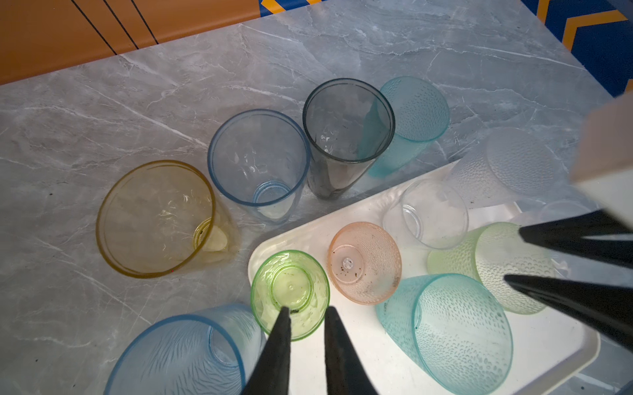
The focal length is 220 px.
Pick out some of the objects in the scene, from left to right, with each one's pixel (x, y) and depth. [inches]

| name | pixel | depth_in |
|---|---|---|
| green plastic cup | [294, 279] | 10.9 |
| clear plastic cup | [364, 264] | 11.4 |
| blue plastic cup | [421, 112] | 9.5 |
| clear plastic cup | [511, 165] | 9.4 |
| white plastic tray | [550, 346] | 10.9 |

